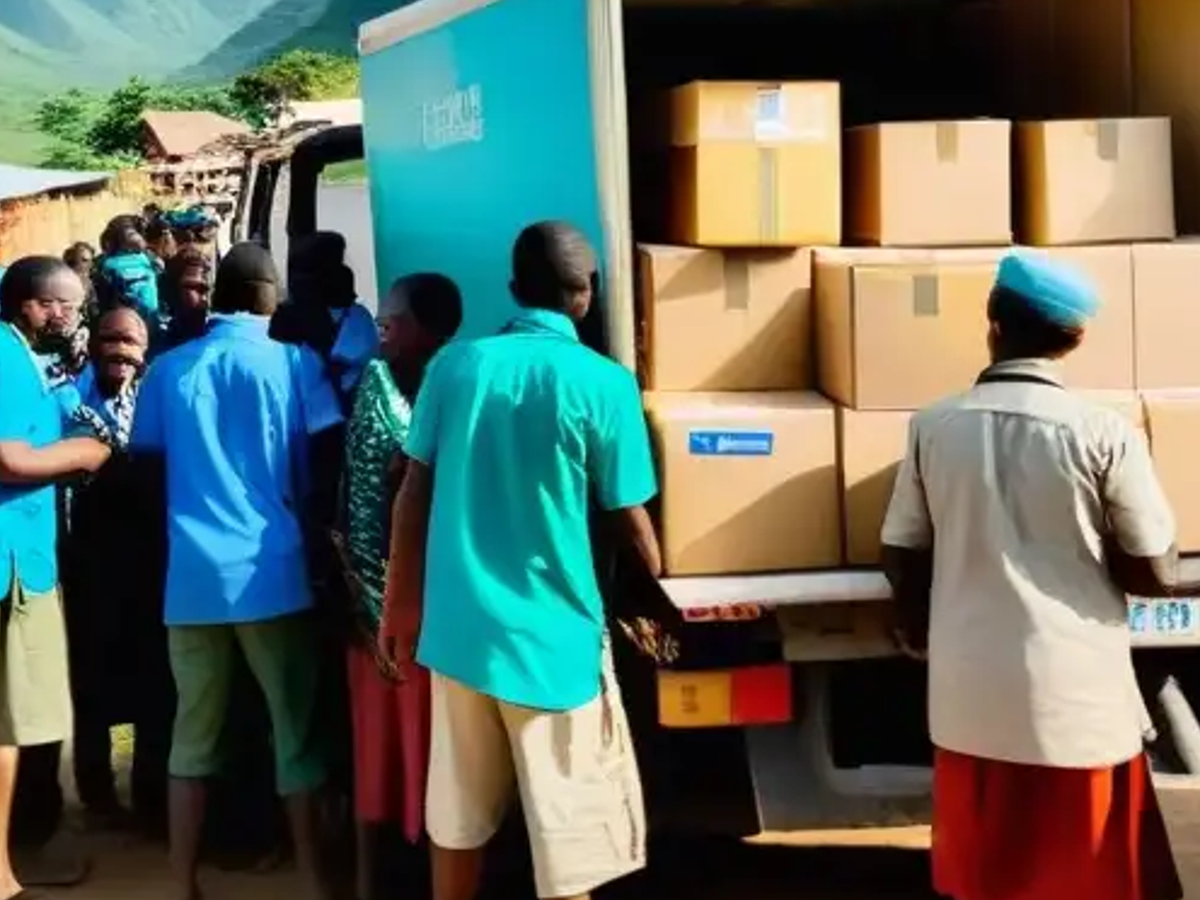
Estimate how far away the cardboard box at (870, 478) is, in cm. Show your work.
Edges: (874, 410), (874, 565)
Real span ≈ 33.5 cm
Span in pixels = 565 − 410 = 155 px
Focal length ≈ 1750 px
Depth = focal length × real span / span in pixels = 1750 × 33.5 / 155 = 378.2 cm
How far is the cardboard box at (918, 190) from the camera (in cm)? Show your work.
Edges: (845, 183), (1011, 183)
Real span ≈ 38.2 cm
Span in pixels = 1011 − 845 = 166 px
Depth = focal length × real span / span in pixels = 1750 × 38.2 / 166 = 402.7 cm
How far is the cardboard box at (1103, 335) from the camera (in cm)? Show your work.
Edges: (1090, 246), (1096, 392)
Real span ≈ 33.0 cm
Span in pixels = √((1096 − 1090)² + (392 − 246)²) = 146 px
Depth = focal length × real span / span in pixels = 1750 × 33.0 / 146 = 395.5 cm
